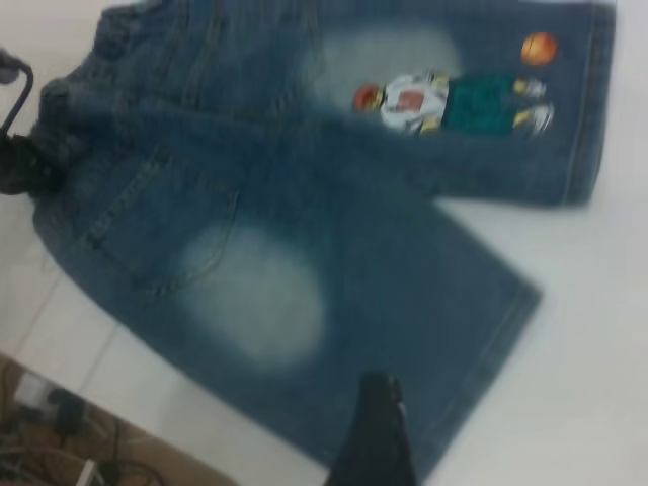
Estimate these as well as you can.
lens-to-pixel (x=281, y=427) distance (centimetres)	48.1
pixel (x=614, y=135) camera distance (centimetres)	50.0
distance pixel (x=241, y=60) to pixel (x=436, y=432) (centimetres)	41.9
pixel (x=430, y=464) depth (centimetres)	44.1
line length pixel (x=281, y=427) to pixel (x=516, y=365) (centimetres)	18.4
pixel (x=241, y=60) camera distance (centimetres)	64.5
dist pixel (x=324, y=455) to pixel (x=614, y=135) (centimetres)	34.1
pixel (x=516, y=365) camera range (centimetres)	45.2
